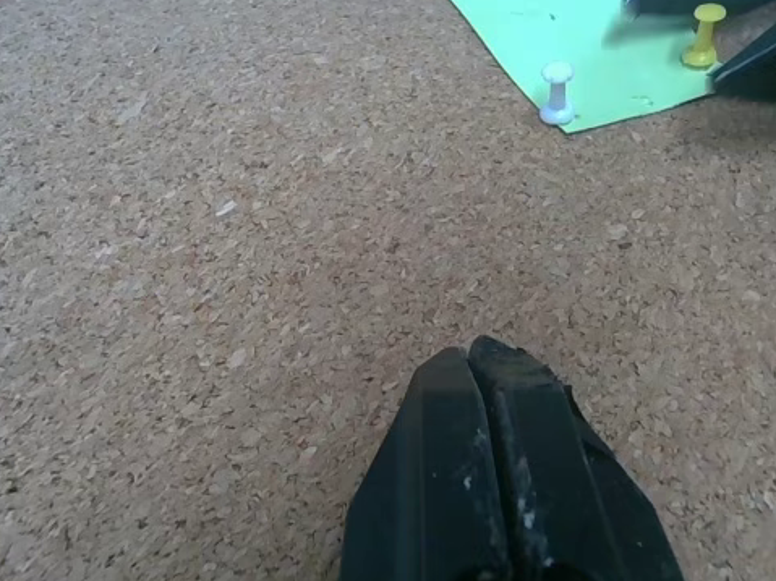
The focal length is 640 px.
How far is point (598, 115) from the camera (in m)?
0.146
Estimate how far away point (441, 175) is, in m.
0.134
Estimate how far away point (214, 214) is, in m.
0.128
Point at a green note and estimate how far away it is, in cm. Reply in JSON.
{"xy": [543, 8], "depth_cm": 17.4}
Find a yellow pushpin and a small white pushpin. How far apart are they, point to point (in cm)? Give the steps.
Yellow pushpin: pixel (702, 57), depth: about 15.5 cm
Small white pushpin: pixel (558, 73), depth: about 13.4 cm
Difference in the image plane: about 4.2 cm
Depth difference = 15.5 - 13.4 = 2.1 cm
Total distance = sqrt(difference in the image plane^2 + depth difference^2) = sqrt(4.2^2 + 2.1^2) = 4.7 cm
